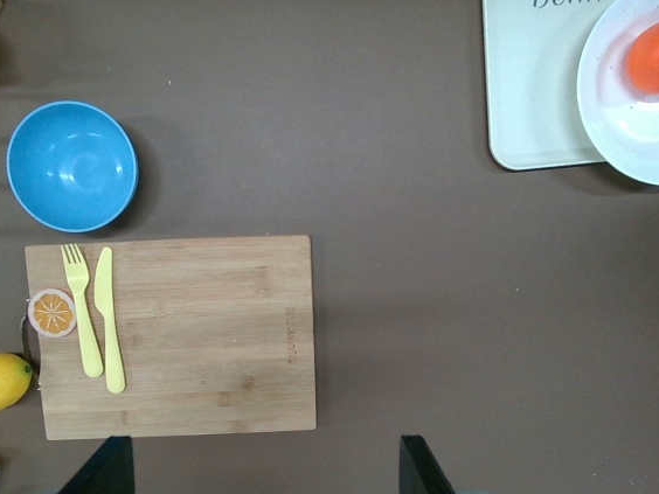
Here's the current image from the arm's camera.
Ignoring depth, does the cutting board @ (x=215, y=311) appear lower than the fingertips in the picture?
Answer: no
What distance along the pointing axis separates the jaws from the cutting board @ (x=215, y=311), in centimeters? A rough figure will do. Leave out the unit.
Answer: 37
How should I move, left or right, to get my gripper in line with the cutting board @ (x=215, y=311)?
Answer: left
